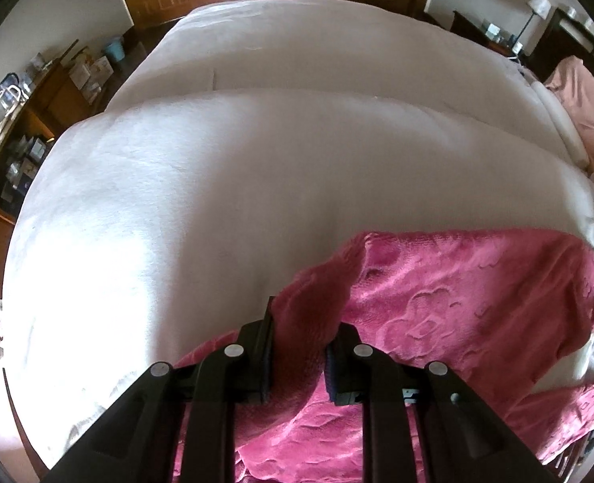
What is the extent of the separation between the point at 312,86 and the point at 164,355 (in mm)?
519

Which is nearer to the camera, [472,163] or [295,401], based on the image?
[295,401]

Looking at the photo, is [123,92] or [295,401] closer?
[295,401]

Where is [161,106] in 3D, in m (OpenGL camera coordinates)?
(-0.172, 0.171, -0.248)

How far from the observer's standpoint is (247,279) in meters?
0.198

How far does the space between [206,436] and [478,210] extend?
29.4cm

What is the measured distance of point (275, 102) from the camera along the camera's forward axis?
0.805ft

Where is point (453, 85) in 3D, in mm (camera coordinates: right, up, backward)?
(440, 441, -493)

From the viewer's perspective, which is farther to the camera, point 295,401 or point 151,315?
point 151,315

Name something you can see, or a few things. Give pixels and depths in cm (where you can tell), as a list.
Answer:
- white duvet (241, 176): 21.4 cm
- magenta fleece pants (461, 297)

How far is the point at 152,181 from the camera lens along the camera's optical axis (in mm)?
212

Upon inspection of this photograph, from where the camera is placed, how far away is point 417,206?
216 mm

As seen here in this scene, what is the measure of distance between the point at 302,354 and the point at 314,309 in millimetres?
20

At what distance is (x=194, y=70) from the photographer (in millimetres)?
458

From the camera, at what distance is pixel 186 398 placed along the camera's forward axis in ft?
0.207

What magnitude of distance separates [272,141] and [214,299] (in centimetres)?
15.4

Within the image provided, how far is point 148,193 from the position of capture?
0.210 m

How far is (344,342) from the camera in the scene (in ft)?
0.282
